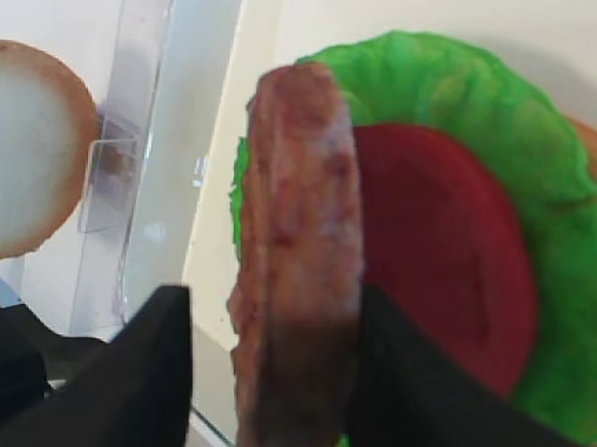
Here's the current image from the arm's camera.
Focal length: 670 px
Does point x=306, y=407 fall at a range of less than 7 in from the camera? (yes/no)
Yes
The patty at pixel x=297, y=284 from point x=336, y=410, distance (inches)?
1 in
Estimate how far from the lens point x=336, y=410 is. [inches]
5 in
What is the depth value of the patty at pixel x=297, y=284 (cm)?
11 cm
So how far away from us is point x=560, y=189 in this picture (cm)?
15 cm
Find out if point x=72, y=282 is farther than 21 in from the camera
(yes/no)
No
